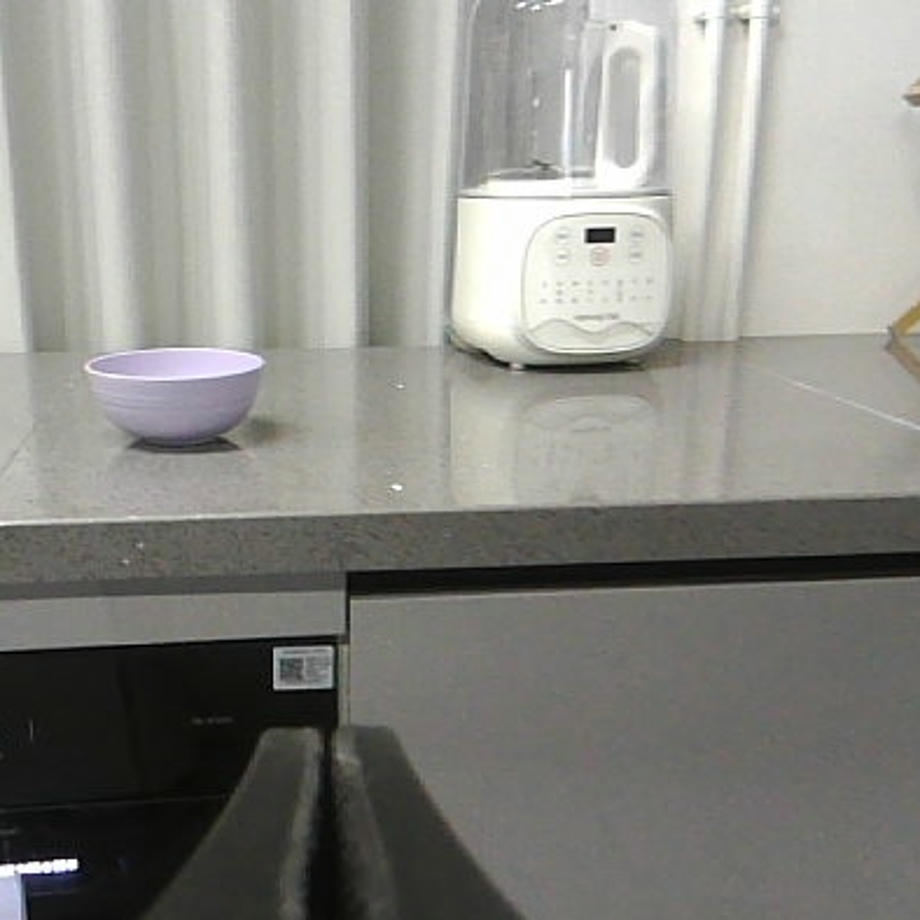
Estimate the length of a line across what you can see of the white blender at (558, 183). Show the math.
Real size ≈ 21.2 cm
Edge pixels: (461, 183), (664, 183)
Size in pixels = 664 - 461 = 203 px
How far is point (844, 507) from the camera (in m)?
0.725
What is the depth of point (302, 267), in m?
1.313
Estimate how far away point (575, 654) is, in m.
0.755
